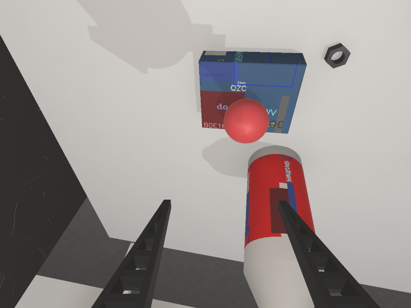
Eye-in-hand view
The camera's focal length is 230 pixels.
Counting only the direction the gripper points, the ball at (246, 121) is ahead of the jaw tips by 7.0 cm.
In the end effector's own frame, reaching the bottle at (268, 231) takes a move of 4.3 cm to the right, 6.4 cm down and 4.0 cm forward.
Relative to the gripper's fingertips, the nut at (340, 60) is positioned 10.3 cm to the right, 7.0 cm up and 10.5 cm forward.
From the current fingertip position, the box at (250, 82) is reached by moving 2.7 cm to the right, 5.3 cm up and 9.9 cm forward.
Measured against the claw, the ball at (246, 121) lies right.
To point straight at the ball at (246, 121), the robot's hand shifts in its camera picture up.
